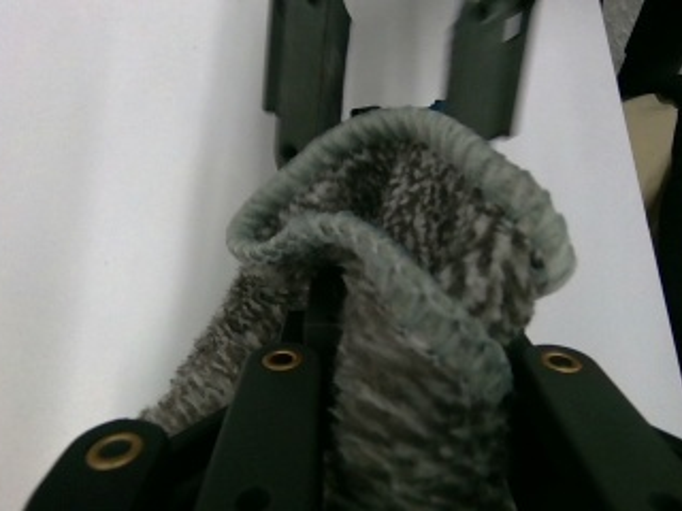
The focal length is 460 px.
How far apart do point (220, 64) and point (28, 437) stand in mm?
175

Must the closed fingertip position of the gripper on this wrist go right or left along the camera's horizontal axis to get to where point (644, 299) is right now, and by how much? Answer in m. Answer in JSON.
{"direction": "right", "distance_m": 0.102}

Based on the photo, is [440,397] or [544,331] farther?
[544,331]

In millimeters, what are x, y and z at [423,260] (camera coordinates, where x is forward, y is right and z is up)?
(79, 14, -1)

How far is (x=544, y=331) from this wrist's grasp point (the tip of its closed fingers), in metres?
0.09

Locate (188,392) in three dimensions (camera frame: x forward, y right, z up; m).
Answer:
(0.104, -0.034, -0.031)

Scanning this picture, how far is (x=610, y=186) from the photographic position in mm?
185

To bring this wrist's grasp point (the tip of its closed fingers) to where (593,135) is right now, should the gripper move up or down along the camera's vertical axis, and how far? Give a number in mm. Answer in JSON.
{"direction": "up", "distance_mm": 58}

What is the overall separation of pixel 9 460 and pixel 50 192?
0.357ft

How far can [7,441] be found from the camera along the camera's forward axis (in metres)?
0.17

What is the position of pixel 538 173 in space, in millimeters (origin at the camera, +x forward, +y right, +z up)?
(189, 82, 34)

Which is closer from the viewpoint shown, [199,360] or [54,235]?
[199,360]

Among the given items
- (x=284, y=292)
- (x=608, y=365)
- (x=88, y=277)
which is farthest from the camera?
(x=88, y=277)

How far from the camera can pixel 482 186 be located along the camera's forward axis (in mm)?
76

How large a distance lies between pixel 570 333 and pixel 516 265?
11.5 centimetres

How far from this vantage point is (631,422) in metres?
0.06

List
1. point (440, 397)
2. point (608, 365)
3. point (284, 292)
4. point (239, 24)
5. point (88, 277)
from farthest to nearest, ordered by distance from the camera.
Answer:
1. point (239, 24)
2. point (88, 277)
3. point (608, 365)
4. point (284, 292)
5. point (440, 397)

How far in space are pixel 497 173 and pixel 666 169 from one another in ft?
0.91

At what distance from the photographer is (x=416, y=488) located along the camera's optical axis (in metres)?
0.07

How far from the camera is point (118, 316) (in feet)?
0.61

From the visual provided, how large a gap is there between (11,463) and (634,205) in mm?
258

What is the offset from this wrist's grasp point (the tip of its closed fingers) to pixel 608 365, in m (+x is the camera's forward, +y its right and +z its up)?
(0.052, 0.085, -0.032)

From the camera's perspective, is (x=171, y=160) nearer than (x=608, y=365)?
No

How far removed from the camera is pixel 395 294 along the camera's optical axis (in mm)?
73

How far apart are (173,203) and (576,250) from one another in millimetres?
166

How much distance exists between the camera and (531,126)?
19.6 cm

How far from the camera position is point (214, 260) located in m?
0.19
